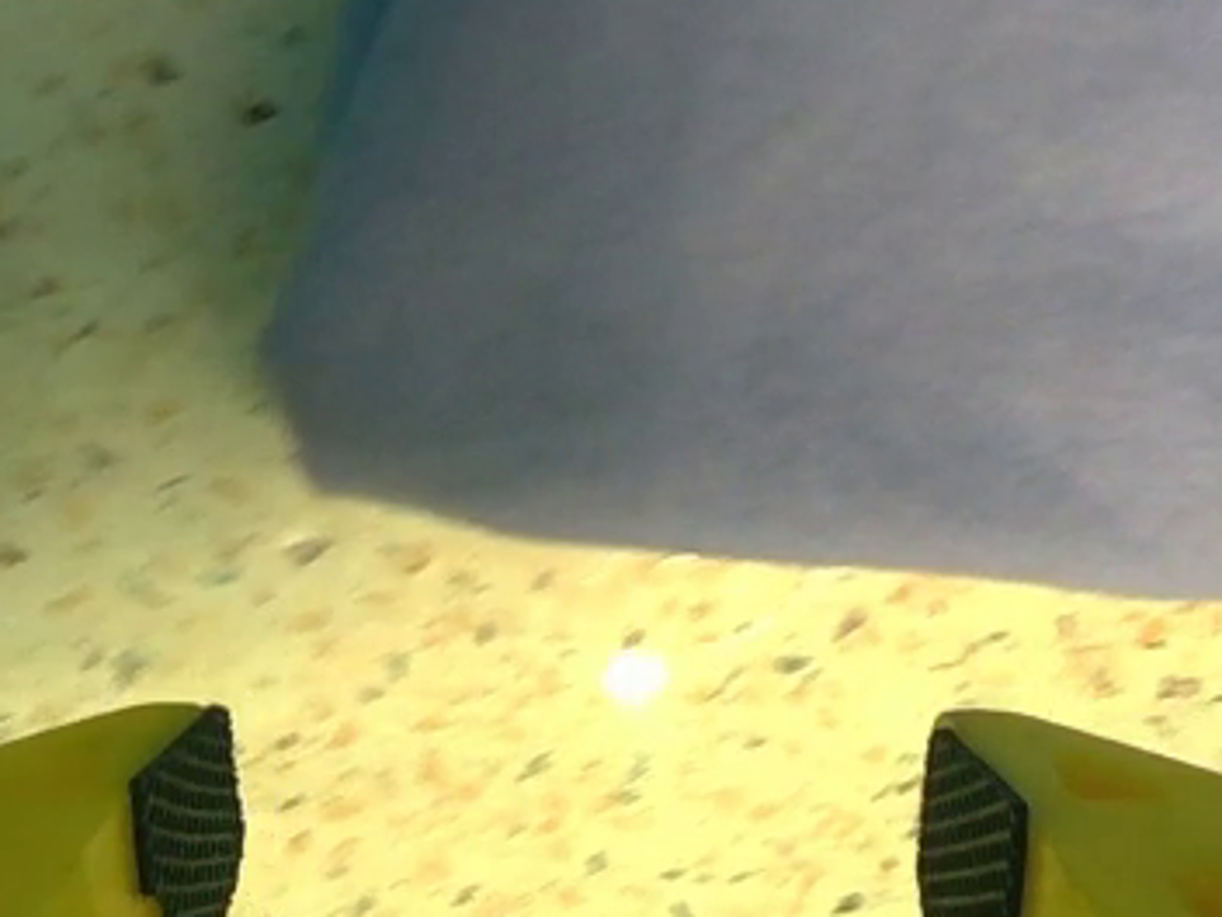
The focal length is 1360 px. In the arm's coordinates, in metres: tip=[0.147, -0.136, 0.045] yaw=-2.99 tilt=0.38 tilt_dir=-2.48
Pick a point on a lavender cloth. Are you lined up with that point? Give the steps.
Lavender cloth: pixel (1005, 88)
Where the gripper would land: (445, 541)
Gap right in the picture ≈ 0.055 m
Gap up in the picture ≈ 0.040 m
Picture right, in the arm's axes = (cos(yaw), sin(yaw)) = (cos(-2.99), sin(-2.99)) = (-0.989, -0.151)
Picture up, in the arm's axes = (-sin(yaw), cos(yaw)) = (0.151, -0.989)
Move = gap right · picture right + gap up · picture up = 0.055 · (-0.989, -0.151) + 0.040 · (0.151, -0.989) = (-0.048, -0.048) m
Goal = tip + move = (0.147, -0.136) + (-0.048, -0.048) = (0.099, -0.184) m
Length of the move = √((-0.048)² + (-0.048)²) = 0.068 m
Lined up (within 0.02 m)? 0.068 ≥ 0.02, so no
